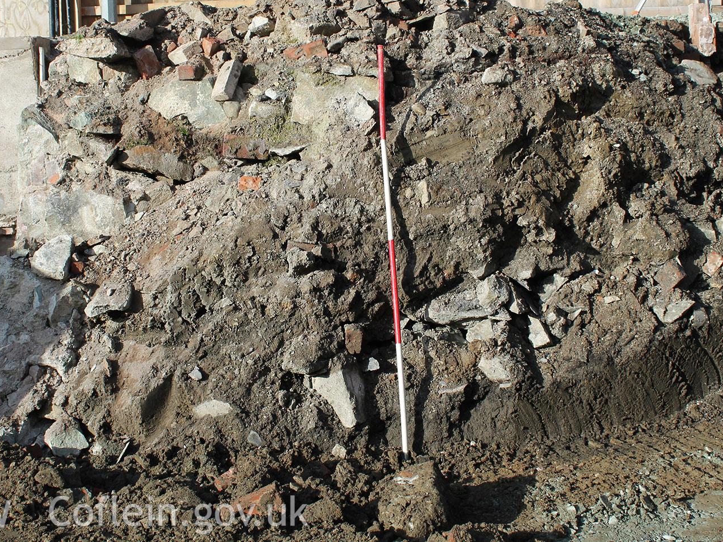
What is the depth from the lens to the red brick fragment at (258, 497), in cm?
343.2
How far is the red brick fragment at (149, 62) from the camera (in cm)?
527.3
